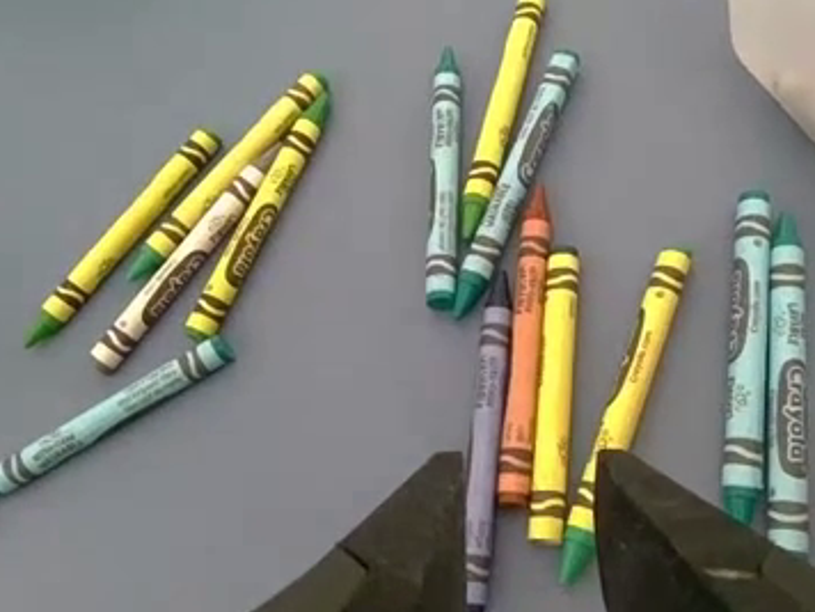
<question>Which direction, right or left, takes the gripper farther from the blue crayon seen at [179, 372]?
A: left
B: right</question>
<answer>B</answer>
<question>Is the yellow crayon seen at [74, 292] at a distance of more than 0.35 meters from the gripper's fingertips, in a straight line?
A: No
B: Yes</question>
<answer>A</answer>
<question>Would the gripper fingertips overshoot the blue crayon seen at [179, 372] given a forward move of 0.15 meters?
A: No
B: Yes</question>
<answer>B</answer>
